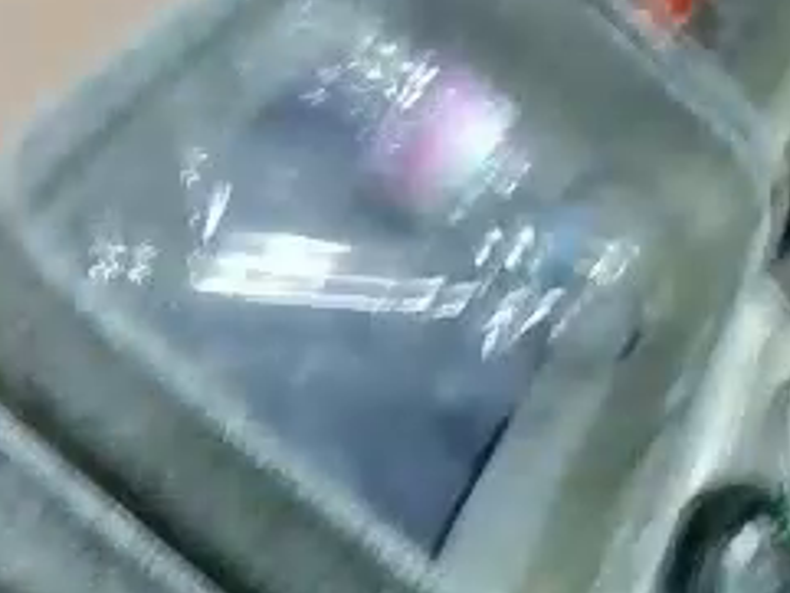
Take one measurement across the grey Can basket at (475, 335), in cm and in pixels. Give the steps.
Actual span ≈ 22.3 cm
Endpoints: (134, 43), (667, 500)
Span in pixels = √((667 - 134)² + (500 - 43)²) = 702 px
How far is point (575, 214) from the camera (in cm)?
54.1
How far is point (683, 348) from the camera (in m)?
0.454
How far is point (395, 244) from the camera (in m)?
0.492
